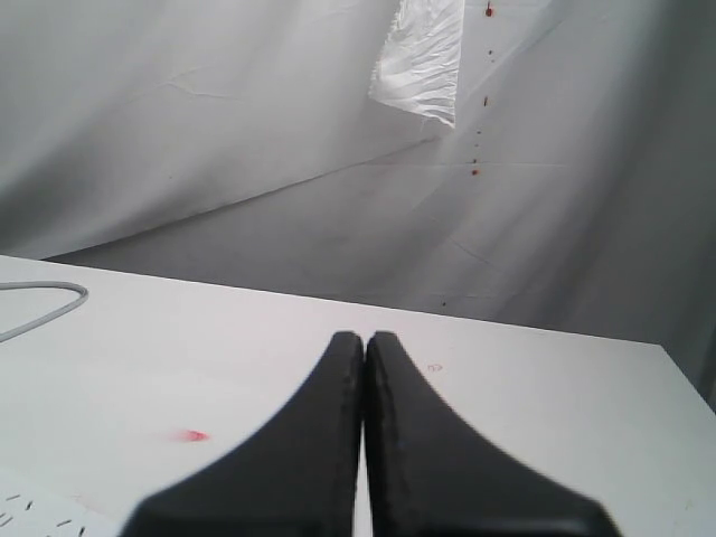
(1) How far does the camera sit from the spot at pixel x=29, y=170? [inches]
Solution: 39.6 in
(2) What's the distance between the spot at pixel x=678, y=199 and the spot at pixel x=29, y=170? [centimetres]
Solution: 111.8 cm
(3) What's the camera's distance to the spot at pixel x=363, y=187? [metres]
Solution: 0.951 m
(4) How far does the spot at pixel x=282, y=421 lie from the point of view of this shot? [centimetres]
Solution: 7.9 cm
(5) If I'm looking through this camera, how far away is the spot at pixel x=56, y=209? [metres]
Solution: 1.029 m
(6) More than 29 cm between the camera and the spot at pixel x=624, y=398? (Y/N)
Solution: Y
